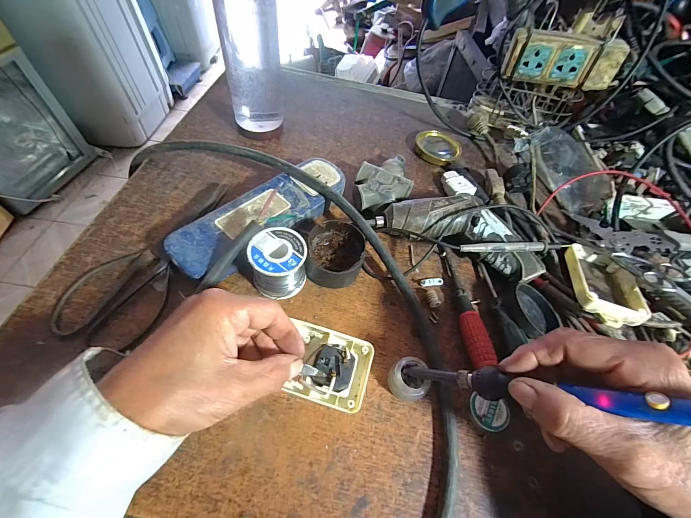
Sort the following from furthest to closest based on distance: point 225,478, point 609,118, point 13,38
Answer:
1. point 13,38
2. point 609,118
3. point 225,478

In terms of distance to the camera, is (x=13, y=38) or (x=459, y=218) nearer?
(x=459, y=218)

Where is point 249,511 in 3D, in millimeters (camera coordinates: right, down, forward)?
(-67, 177, 220)

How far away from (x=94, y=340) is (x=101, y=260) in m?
0.084

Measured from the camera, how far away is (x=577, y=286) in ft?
1.048

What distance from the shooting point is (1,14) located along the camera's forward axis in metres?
1.023

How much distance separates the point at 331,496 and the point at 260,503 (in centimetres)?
5.1

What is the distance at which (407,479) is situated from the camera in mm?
241

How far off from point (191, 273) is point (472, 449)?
0.924 feet

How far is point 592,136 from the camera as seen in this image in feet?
1.562

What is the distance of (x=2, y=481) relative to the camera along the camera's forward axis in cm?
14.6

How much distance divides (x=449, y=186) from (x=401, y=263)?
13.6cm

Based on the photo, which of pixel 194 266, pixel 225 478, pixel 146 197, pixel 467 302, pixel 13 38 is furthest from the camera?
pixel 13 38

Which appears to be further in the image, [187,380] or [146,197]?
[146,197]

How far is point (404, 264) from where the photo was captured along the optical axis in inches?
13.79

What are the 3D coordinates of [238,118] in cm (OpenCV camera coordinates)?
(-14.6, -19.2, 42.9)

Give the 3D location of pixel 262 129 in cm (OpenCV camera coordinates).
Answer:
(-11.9, -18.4, 44.6)

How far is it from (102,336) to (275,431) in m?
0.170

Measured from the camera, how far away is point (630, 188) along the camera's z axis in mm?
406

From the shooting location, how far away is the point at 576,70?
0.408 m

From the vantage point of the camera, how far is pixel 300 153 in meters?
0.431
